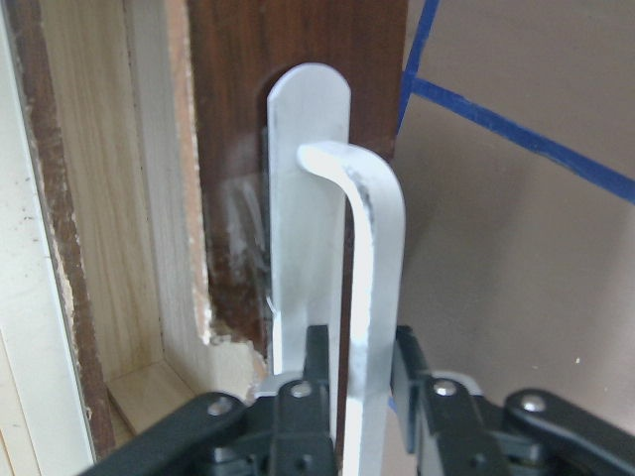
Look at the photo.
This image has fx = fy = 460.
The distance between the lens and the white bar seen at <371, 298> is 0.12 metres.
In end-effector coordinates, the vertical delta from the gripper's pointing axis to the white bar seen at <371, 298> is 0.03 metres up.
